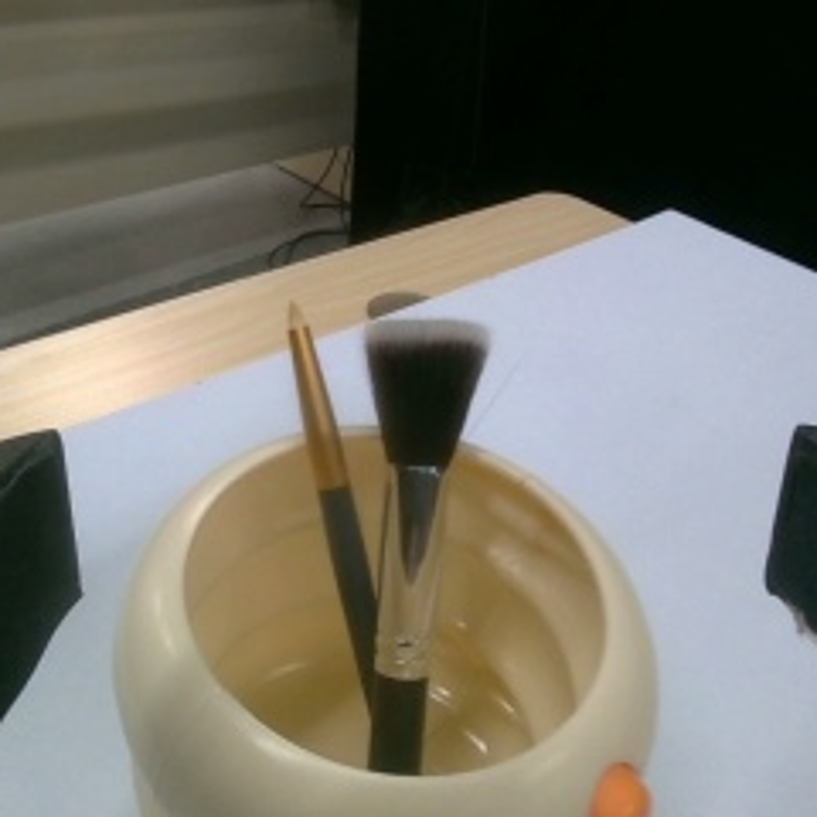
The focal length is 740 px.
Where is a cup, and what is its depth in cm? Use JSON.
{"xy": [205, 723], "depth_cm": 11.4}
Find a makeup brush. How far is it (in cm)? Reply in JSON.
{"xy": [423, 352], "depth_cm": 15.1}
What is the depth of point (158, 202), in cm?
165.5
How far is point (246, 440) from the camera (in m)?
0.309
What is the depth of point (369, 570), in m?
0.164
